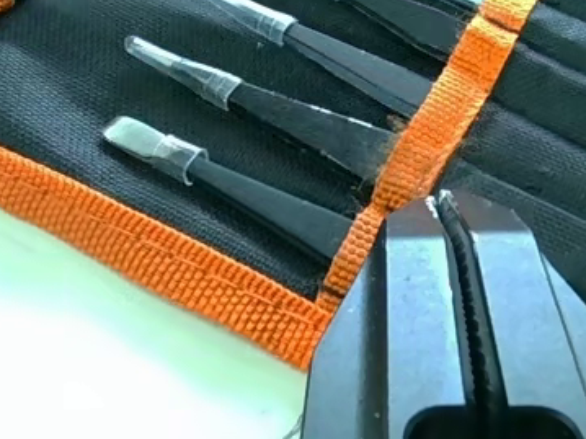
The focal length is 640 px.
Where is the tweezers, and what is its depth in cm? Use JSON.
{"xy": [314, 227], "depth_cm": 10.5}
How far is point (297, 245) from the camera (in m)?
0.104
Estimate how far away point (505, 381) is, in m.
0.060
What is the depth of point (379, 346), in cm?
6.5
